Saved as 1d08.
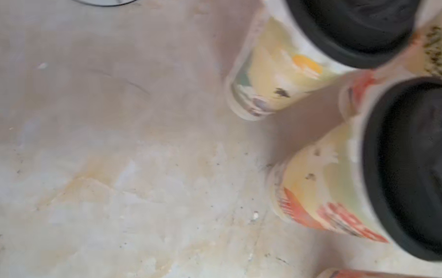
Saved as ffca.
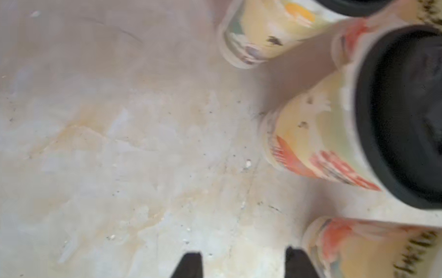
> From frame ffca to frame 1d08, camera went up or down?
up
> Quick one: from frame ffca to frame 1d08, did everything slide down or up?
down
